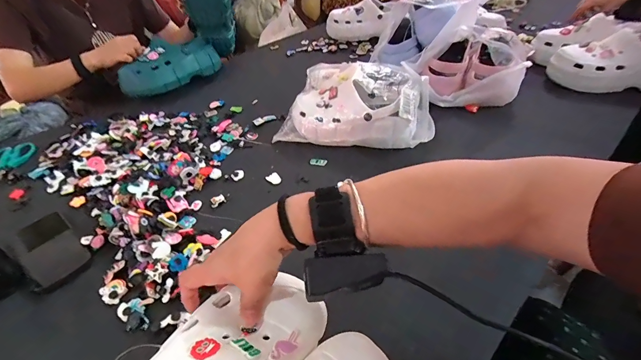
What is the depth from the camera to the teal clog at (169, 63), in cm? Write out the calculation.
Edge pixels: (117, 81), (211, 45)
Actual size parallel to the image plane ~ 26.6 cm
Size in the image = sqrt((211 - 117)**2 + (81 - 45)**2) = 101 px
Focal length ~ 330 px
Distance = focal length * actual size / size in the image = 330 * 26.6 / 101 = 86.9 cm
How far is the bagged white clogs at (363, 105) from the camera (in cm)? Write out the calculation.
Edge pixels: (281, 126), (435, 134)
Actual size parallel to the image plane ~ 32.6 cm
Size in the image = sqrt((435 - 281)**2 + (134 - 126)**2) = 154 px
Distance = focal length * actual size / size in the image = 330 * 32.6 / 154 = 69.9 cm
